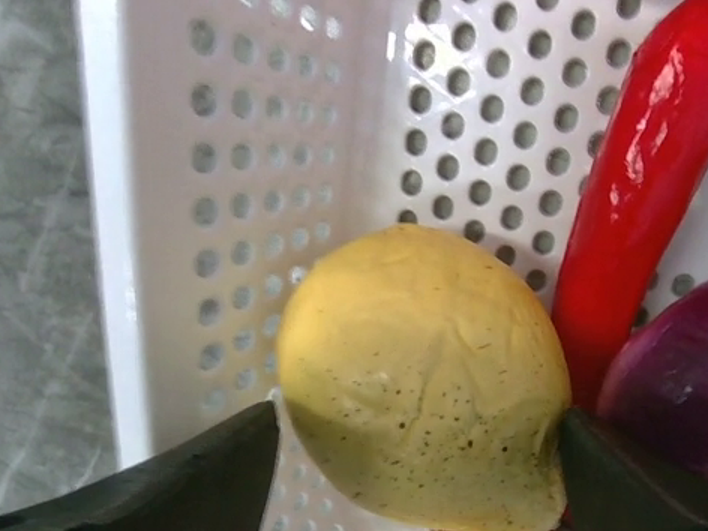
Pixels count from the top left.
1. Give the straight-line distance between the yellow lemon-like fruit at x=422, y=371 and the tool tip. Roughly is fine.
27 millimetres
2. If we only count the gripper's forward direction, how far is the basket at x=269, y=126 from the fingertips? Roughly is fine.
51 millimetres
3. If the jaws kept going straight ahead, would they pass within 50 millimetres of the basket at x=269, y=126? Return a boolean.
false
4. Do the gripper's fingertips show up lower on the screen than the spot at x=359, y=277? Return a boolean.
true
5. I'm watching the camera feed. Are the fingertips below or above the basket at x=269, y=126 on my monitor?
below
